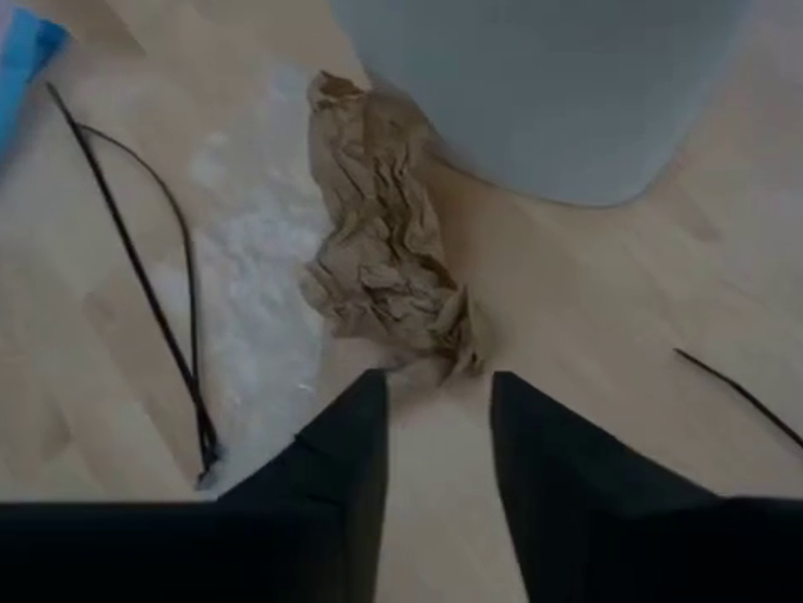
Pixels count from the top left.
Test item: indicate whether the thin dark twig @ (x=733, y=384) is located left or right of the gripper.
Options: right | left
right
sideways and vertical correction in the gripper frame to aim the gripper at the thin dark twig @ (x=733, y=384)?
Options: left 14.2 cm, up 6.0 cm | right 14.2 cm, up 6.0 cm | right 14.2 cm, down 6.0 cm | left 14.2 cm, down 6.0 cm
right 14.2 cm, down 6.0 cm
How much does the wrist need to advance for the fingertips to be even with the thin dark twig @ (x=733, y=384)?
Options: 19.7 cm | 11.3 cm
11.3 cm
